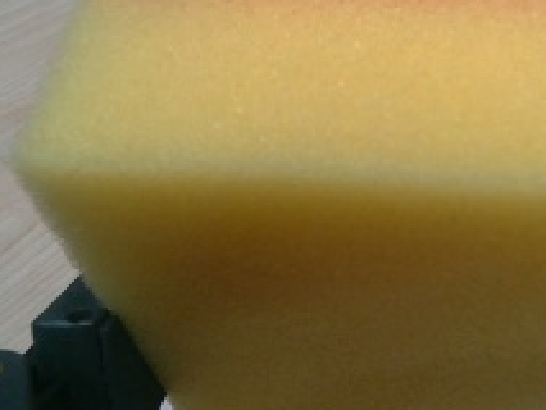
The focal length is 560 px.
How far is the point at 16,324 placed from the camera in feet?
0.68

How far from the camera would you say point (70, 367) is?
0.230 ft

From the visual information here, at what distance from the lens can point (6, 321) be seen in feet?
0.68

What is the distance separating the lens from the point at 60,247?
22.8 centimetres

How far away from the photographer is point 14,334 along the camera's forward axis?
20.4cm

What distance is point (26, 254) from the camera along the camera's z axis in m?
0.23

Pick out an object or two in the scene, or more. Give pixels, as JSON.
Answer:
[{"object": "yellow sponge", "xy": [434, 234]}]

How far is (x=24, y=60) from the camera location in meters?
0.31

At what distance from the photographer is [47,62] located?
0.31m
